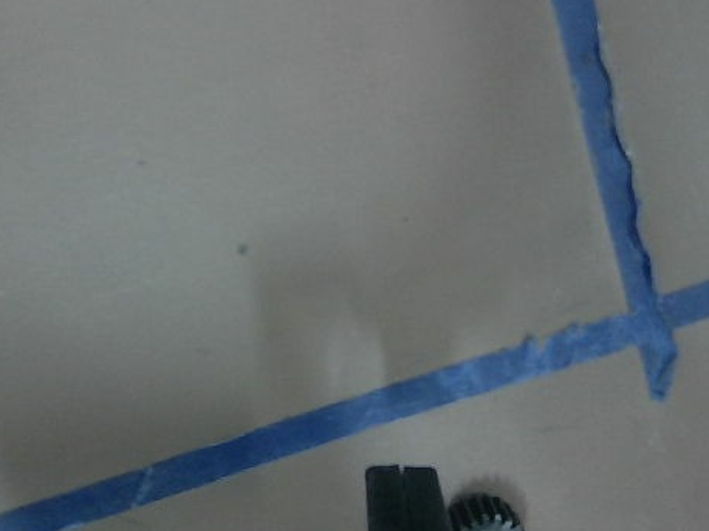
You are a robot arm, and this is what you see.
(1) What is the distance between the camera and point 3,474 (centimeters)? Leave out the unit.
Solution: 18.6
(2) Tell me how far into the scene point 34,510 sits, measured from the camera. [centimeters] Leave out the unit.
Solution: 18.9
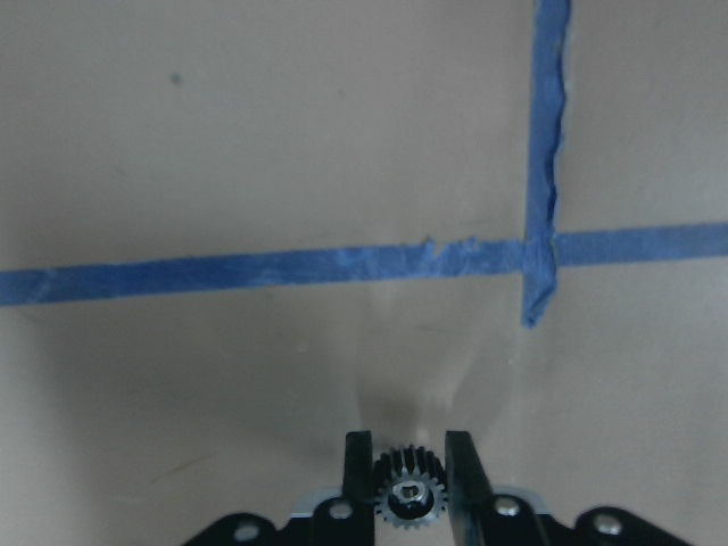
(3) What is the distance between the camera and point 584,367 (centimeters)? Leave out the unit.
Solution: 17.7
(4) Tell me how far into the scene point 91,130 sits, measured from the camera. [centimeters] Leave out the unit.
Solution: 15.0
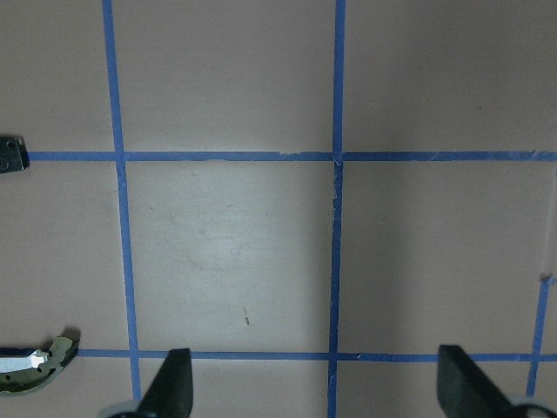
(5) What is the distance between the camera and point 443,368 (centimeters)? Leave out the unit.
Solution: 14.0
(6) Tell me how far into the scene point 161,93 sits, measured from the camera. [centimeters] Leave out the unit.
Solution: 43.0
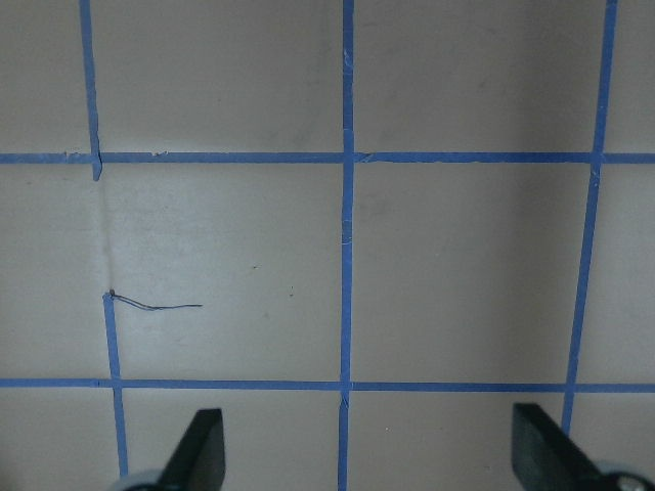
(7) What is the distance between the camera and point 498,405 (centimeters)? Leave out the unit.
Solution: 51.0
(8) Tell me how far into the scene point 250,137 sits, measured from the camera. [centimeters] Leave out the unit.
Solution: 45.8
